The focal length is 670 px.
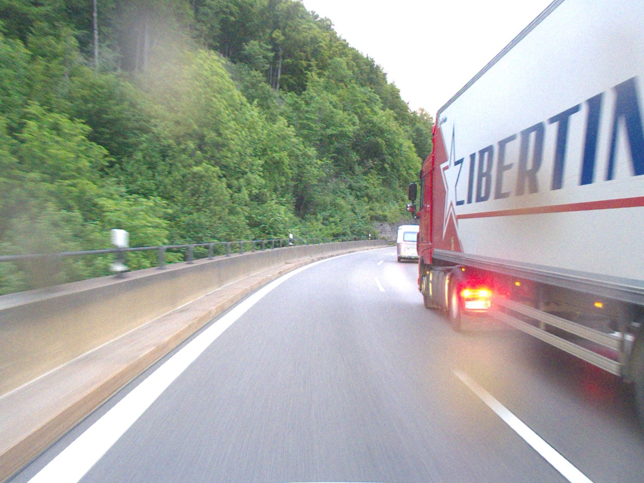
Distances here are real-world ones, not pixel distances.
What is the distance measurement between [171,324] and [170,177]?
1928 inches

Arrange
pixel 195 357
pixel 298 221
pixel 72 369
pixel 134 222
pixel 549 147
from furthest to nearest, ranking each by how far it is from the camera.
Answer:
1. pixel 298 221
2. pixel 134 222
3. pixel 195 357
4. pixel 549 147
5. pixel 72 369

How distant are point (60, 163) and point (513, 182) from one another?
34.8 meters

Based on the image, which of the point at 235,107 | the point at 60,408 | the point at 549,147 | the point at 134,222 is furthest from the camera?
the point at 235,107

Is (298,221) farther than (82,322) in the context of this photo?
Yes

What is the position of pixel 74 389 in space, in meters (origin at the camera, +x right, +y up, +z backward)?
(-2.14, -1.22, -5.73)

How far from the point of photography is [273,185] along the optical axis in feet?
216

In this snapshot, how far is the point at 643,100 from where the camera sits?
516 cm

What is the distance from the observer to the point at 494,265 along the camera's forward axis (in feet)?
30.8

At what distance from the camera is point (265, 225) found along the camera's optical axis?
57.2 m

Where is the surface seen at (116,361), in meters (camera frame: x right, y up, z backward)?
(-2.16, -1.20, -6.95)

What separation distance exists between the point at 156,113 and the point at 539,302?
5760cm

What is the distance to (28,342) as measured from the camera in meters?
5.88

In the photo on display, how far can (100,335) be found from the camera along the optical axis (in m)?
7.94

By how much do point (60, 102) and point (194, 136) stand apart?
54.7ft

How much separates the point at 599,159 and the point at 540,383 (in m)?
2.60

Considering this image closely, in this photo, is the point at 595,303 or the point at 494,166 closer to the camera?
the point at 595,303

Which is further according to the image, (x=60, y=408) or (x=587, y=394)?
(x=587, y=394)

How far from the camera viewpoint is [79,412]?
5.23 meters

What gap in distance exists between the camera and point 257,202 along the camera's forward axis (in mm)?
65512

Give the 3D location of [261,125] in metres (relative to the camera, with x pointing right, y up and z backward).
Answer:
(-5.89, 10.64, -64.04)

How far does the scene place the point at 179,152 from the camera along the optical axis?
190 feet

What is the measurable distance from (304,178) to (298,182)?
3.30 meters
